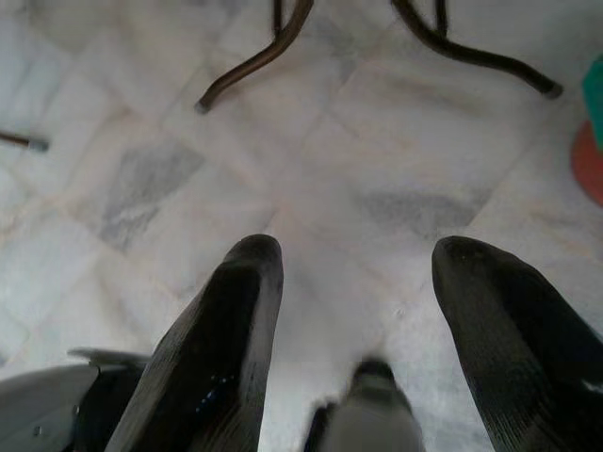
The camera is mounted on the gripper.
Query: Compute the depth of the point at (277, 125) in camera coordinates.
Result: Roughly 72.8 centimetres from the viewpoint.
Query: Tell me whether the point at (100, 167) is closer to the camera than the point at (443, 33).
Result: no
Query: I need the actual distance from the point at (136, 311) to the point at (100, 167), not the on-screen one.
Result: Around 32.0 centimetres.
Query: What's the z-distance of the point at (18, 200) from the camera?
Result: The point at (18, 200) sits about 82.7 centimetres away.
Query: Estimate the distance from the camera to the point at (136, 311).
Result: The camera is 71.3 centimetres from the point at (136, 311).
